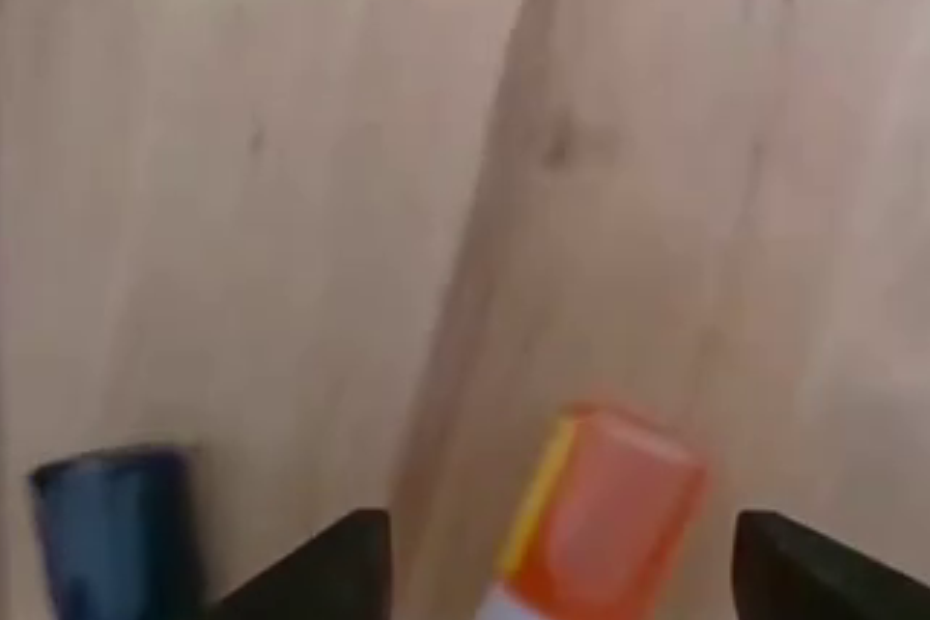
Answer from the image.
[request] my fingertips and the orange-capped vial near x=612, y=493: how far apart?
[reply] 0.010 m
